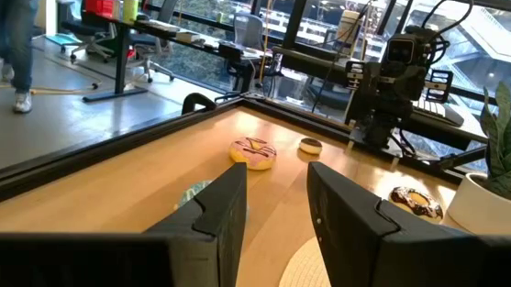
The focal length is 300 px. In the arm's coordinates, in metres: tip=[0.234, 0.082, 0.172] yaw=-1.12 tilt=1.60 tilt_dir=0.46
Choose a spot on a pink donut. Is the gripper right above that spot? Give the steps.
Pink donut: at (254, 151)
Spot straight below the gripper: below the picture
Offset right in the picture: about 0.031 m
Offset up in the picture: about 0.370 m
Picture right, in the arm's axes = (cos(yaw), sin(yaw)) = (cos(-1.12), sin(-1.12)) = (0.436, -0.900)
Picture up, in the arm's axes = (-sin(yaw), cos(yaw)) = (0.900, 0.436)
Move = offset right * picture right + offset up * picture up = 0.031 * (0.436, -0.900) + 0.370 * (0.900, 0.436) = (0.347, 0.133) m
New position = tip + move = (0.234, 0.082) + (0.347, 0.133) = (0.581, 0.215) m
Distance to move = sqrt(0.347^2 + 0.133^2) = 0.372 m
Lined up (within 0.02 m)? 0.372 >= 0.02, so no
